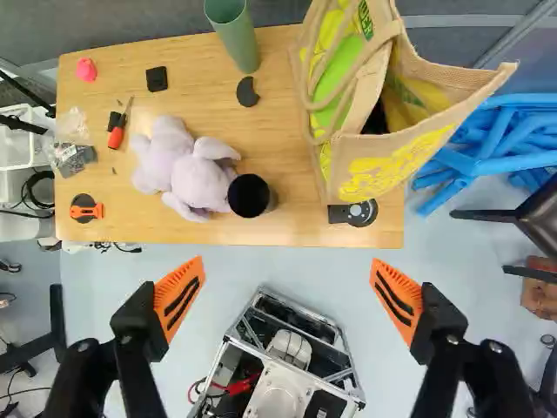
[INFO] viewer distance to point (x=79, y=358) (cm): 9
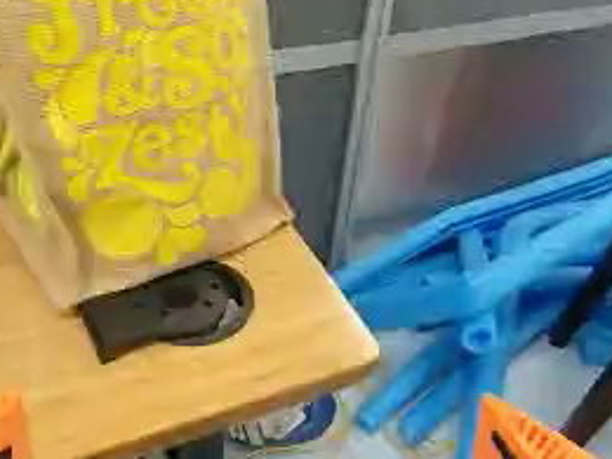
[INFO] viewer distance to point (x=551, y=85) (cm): 141
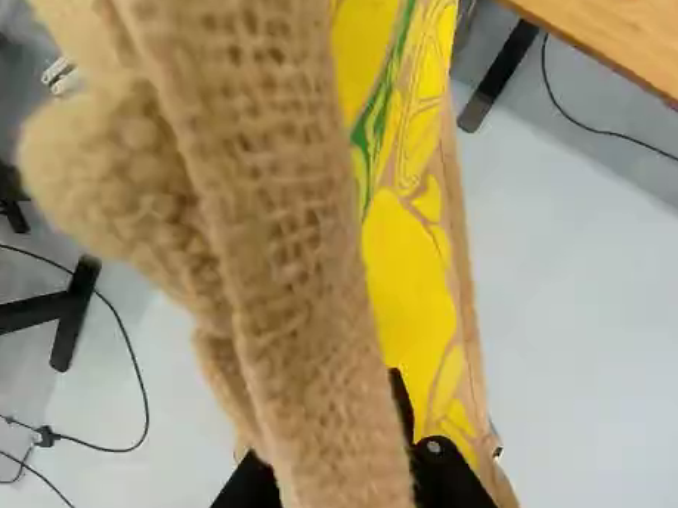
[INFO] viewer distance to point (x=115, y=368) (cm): 157
